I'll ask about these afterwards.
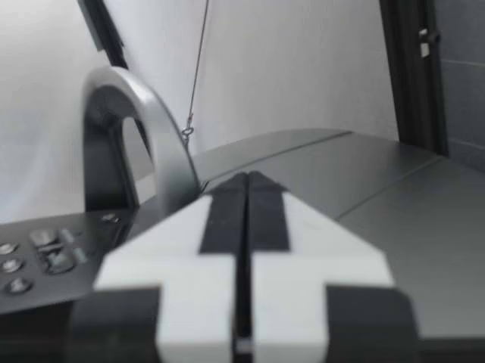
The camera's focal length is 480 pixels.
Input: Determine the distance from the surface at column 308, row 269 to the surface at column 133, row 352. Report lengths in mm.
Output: 26 mm
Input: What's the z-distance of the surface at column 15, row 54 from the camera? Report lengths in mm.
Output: 778 mm
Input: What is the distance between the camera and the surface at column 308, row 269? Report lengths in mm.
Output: 69 mm
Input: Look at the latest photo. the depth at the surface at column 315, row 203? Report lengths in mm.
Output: 225 mm
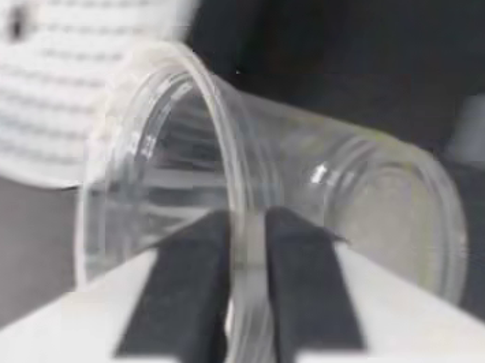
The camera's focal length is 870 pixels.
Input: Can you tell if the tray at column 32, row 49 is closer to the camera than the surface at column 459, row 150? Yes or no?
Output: no
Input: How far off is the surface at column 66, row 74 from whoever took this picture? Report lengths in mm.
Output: 298 mm
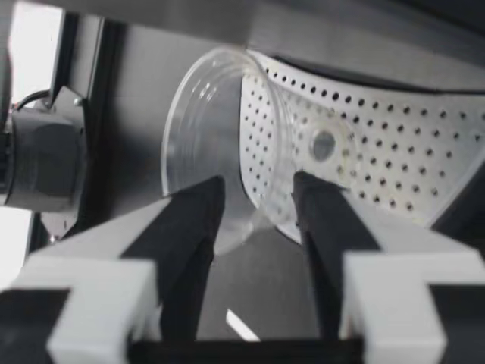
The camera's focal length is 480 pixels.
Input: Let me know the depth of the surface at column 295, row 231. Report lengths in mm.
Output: 277 mm
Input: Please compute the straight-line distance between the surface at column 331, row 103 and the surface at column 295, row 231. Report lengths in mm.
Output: 75 mm
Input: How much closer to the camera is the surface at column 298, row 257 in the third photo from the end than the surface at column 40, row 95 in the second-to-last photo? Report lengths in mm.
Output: 235 mm
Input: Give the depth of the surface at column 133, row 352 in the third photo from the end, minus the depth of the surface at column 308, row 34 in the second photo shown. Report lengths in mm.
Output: -202 mm
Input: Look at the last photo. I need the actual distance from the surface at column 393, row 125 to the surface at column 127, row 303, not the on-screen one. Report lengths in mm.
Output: 189 mm
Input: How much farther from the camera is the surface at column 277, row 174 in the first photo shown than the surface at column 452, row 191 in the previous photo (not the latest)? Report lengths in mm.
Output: 37 mm
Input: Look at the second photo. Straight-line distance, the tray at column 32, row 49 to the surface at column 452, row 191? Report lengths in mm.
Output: 162 mm
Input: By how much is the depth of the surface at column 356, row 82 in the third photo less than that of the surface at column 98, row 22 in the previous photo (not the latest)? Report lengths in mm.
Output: 45 mm
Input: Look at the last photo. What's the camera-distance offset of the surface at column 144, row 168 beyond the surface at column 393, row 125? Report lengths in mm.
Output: 265 mm
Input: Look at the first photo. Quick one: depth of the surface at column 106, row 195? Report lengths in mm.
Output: 235 mm
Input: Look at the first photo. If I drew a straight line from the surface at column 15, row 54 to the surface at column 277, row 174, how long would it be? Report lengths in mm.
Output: 676 mm
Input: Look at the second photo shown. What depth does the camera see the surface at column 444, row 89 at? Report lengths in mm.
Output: 230 mm
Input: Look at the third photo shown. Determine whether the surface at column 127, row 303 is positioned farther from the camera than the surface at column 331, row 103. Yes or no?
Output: no
